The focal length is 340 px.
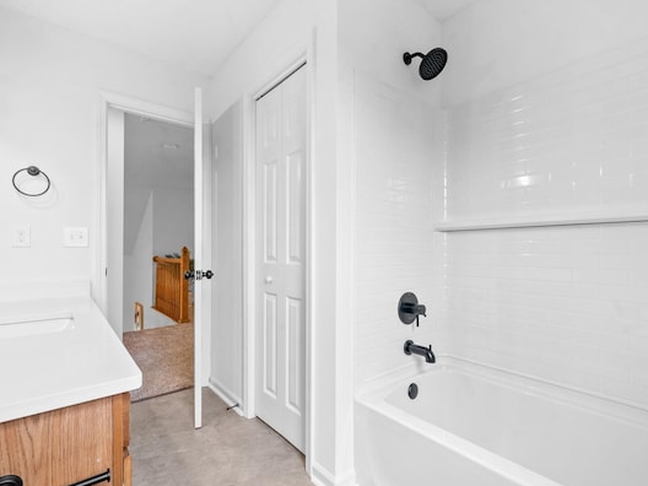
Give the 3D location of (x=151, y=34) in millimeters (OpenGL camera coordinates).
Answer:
(-1098, 1324, -2205)

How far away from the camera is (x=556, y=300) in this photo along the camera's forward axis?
1565mm

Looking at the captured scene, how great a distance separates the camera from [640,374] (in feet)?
4.40

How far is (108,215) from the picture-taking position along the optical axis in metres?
2.45

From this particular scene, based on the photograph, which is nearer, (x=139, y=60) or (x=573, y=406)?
(x=573, y=406)

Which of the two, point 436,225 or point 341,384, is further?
point 436,225

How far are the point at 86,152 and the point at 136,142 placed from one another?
2.32 meters

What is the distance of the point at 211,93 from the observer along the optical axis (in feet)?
8.98

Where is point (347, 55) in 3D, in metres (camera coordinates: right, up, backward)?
(0.11, 0.83, -1.54)

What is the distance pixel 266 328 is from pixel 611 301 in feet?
5.63

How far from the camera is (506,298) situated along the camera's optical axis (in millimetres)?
1749

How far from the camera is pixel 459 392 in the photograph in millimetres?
1809

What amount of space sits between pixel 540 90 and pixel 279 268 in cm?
160

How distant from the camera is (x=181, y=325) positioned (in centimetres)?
434

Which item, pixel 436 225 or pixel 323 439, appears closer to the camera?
pixel 323 439

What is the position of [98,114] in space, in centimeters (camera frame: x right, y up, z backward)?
(-144, 82, -221)

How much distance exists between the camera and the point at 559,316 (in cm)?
156

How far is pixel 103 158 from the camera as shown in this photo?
7.23ft

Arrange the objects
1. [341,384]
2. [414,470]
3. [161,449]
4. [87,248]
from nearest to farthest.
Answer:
[414,470]
[341,384]
[161,449]
[87,248]

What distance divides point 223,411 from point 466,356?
5.19 feet

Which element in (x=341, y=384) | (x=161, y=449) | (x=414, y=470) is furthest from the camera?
(x=161, y=449)

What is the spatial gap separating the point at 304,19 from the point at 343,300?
54.7 inches

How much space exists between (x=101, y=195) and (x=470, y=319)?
7.76 ft
